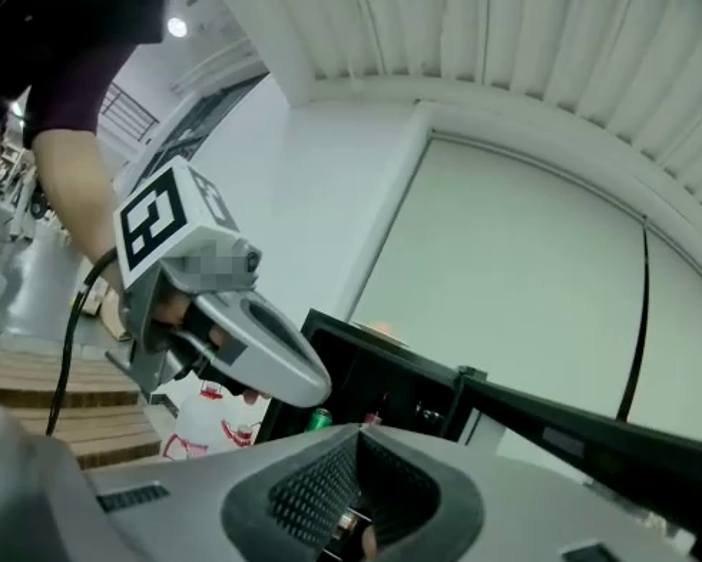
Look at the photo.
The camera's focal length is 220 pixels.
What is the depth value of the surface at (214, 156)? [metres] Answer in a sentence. The estimated depth of the surface at (214, 156) from the camera is 1.83 metres.
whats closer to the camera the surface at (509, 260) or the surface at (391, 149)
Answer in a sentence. Of the surface at (391, 149) and the surface at (509, 260), the one nearer the lens is the surface at (509, 260).
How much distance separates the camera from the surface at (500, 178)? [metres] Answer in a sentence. In camera coordinates, the surface at (500, 178) has a depth of 1.18 metres.
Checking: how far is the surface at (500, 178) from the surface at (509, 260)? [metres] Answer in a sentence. The vector from the surface at (500, 178) to the surface at (509, 260) has a length of 0.58 metres.
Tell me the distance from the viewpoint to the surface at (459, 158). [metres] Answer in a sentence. The depth of the surface at (459, 158) is 1.30 metres.
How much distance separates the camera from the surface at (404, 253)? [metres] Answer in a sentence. Along the camera's viewing axis, the surface at (404, 253) is 1.18 metres out.
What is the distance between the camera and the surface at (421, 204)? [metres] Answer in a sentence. Seen from the camera, the surface at (421, 204) lies at a depth of 1.25 metres.
